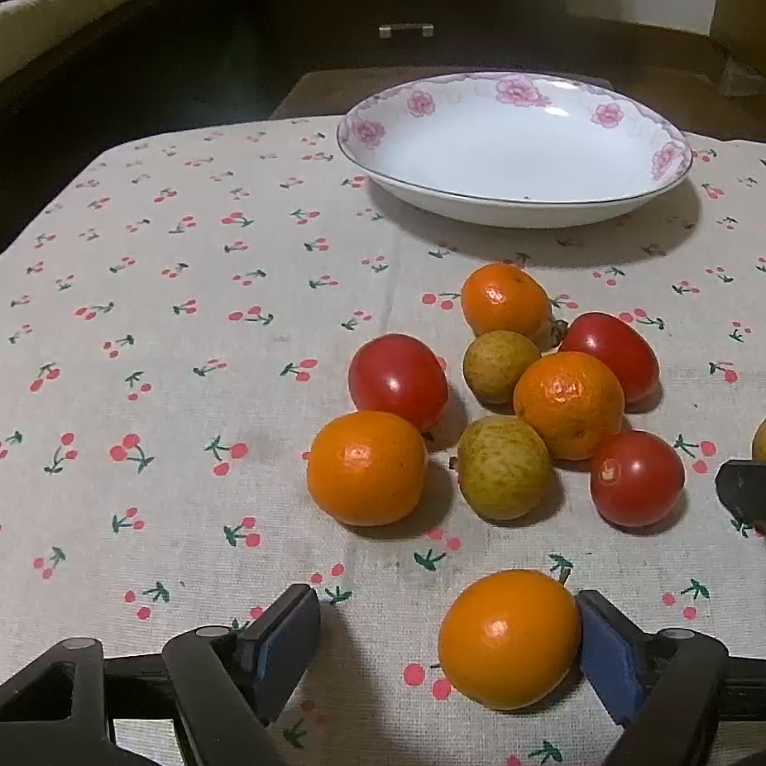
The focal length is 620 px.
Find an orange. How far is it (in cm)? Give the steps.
Pixel: (508, 639)
Edge pixels: (478, 701), (542, 573)
Size in pixels = sqrt((542 - 478)**2 + (701 - 573)**2) = 143 px
Physical size ~ 3.4 cm
Distance = focal length * physical size / size in pixels = 620 * 3.4 / 143 = 14.7 cm
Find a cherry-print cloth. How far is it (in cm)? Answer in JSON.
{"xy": [85, 457], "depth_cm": 19.6}
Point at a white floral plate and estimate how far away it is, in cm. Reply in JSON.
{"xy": [481, 147], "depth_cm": 32.7}
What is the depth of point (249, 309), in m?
0.24
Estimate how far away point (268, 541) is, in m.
0.18
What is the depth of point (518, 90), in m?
0.34
